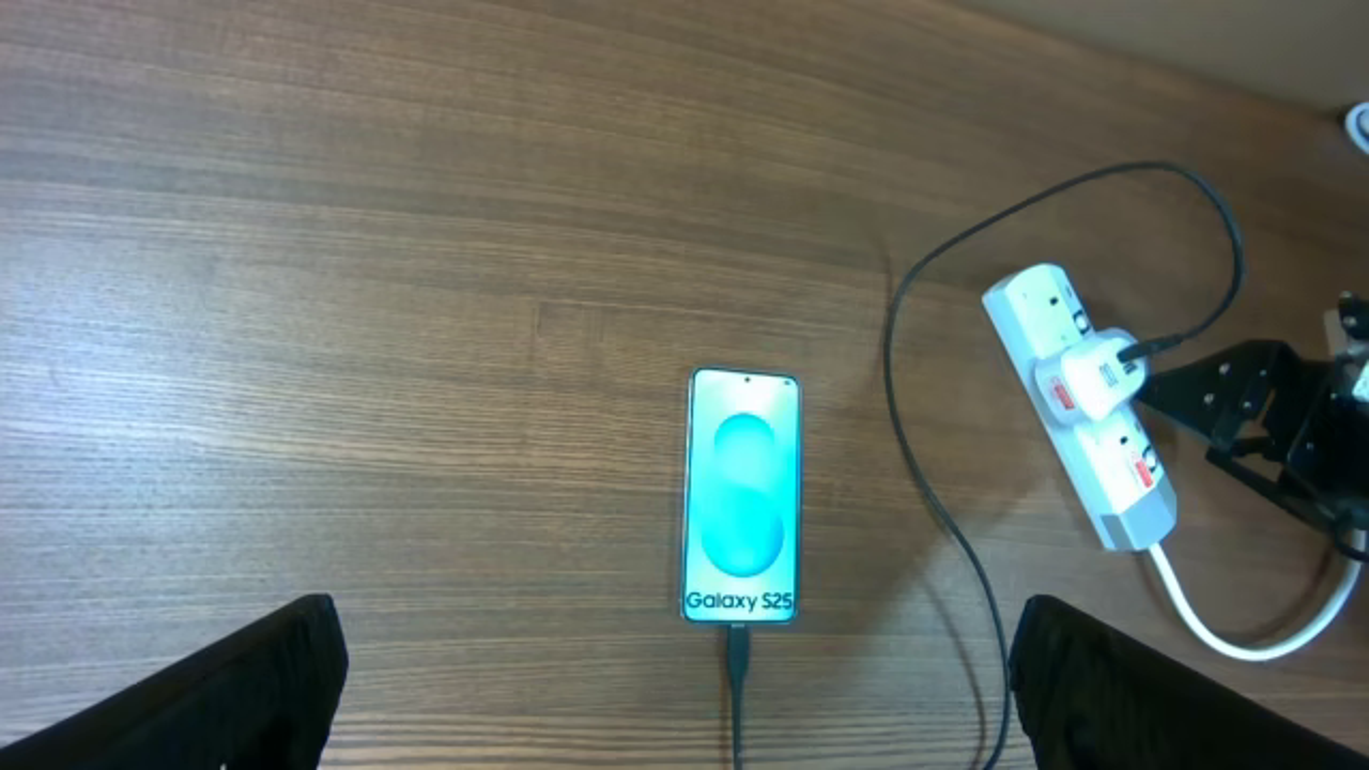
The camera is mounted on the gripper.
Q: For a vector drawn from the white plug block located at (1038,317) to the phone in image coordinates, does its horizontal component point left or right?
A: Left.
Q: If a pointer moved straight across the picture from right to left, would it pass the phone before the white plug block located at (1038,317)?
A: No.
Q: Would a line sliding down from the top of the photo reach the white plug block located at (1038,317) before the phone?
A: Yes.
